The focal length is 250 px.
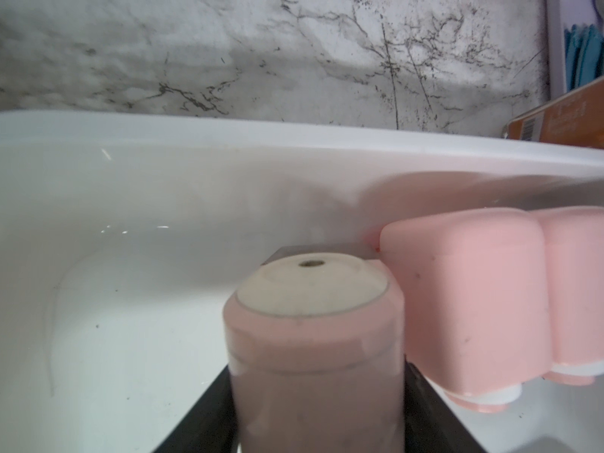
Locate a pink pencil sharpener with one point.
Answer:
(315, 333)

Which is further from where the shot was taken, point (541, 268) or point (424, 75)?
point (424, 75)

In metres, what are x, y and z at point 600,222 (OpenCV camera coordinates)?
(0.125, -0.002, 0.098)

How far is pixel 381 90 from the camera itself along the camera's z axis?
162 millimetres

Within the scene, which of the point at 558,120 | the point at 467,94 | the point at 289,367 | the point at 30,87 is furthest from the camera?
the point at 467,94

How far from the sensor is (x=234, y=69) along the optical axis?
0.14 m

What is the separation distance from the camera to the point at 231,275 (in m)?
0.14

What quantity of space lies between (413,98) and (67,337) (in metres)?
0.23

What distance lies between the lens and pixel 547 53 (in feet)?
0.65

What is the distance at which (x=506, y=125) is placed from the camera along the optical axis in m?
0.18

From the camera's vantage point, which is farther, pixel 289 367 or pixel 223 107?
pixel 223 107

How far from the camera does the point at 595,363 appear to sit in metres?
0.10

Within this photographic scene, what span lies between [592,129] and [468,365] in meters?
0.15

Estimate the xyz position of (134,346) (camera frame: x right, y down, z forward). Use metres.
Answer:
(-0.081, 0.055, 0.126)

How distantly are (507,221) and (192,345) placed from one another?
0.15m

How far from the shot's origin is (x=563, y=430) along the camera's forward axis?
0.19m

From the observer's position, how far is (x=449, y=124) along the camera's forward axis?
0.17m

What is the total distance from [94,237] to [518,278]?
18.0cm
